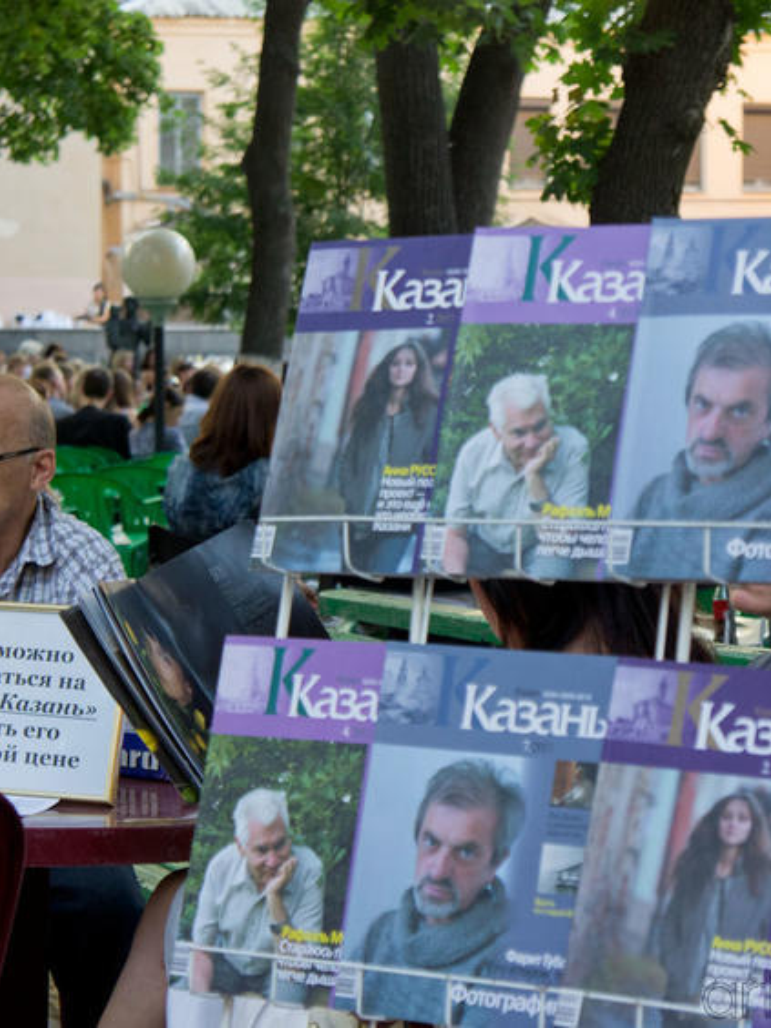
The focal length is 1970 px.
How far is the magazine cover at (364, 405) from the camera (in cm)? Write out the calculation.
Edge pixels: (389, 238), (336, 573)
Real size ≈ 36.1 cm
Apparent size = √((389 − 336)² + (573 − 238)²) = 339 px
Distance = focal length × real size / apparent size = 1970 × 36.1 / 339 = 209.8 cm
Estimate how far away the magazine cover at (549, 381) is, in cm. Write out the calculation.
Edge pixels: (560, 227), (511, 576)
Real size ≈ 35.9 cm
Apparent size = √((560 − 511)² + (576 − 227)²) = 352 px
Distance = focal length × real size / apparent size = 1970 × 35.9 / 352 = 200.9 cm
